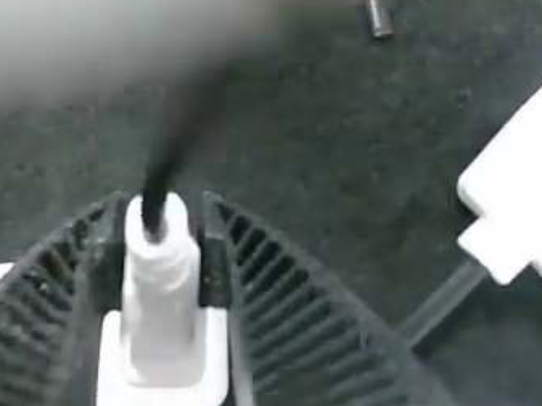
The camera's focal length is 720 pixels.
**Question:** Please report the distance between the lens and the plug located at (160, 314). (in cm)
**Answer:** 12.4

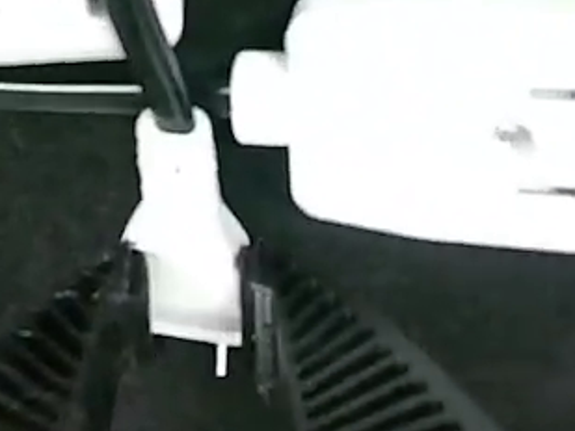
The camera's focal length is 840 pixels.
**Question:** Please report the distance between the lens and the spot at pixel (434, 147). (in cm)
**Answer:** 9.3

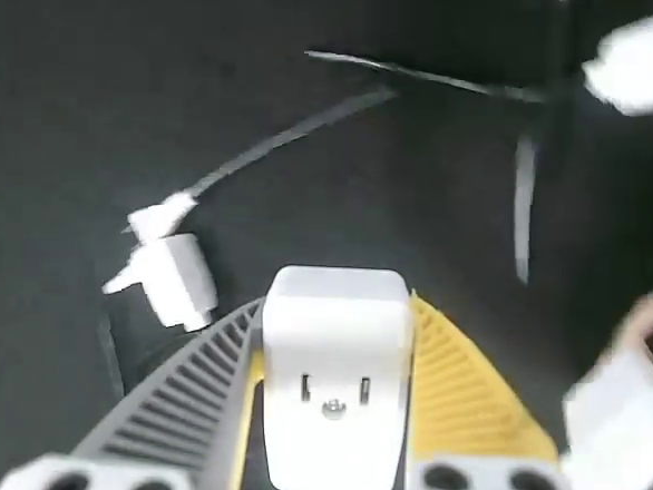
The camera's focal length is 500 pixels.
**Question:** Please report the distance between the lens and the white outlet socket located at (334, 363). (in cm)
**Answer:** 11.8

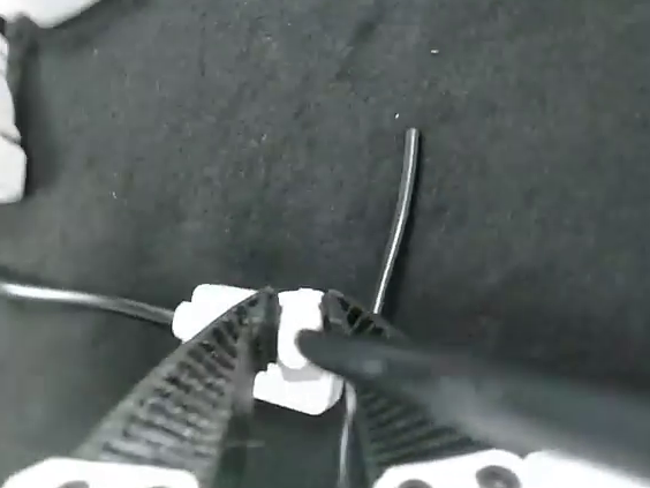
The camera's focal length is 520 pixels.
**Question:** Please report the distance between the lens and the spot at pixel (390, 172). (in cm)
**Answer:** 18.1

